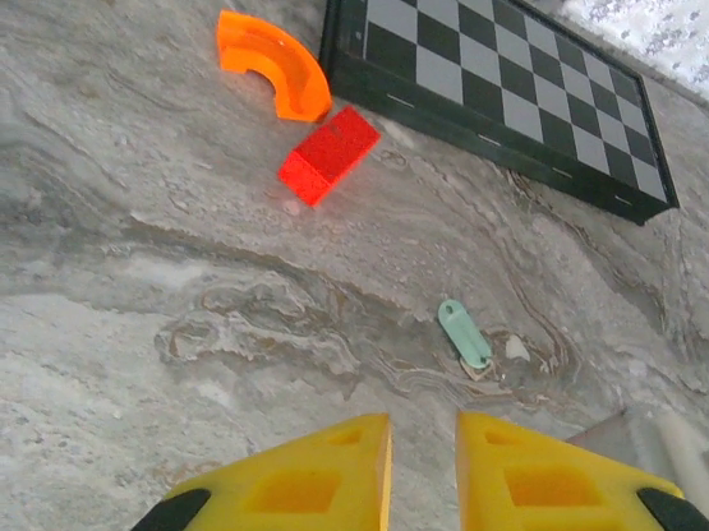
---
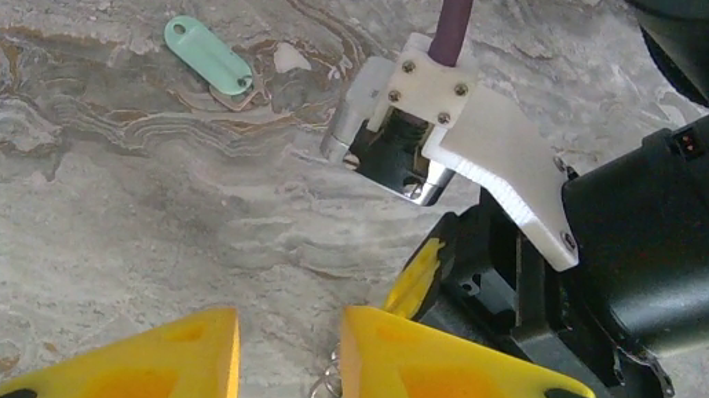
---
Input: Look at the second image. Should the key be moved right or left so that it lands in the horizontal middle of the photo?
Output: right
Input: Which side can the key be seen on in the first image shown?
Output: right
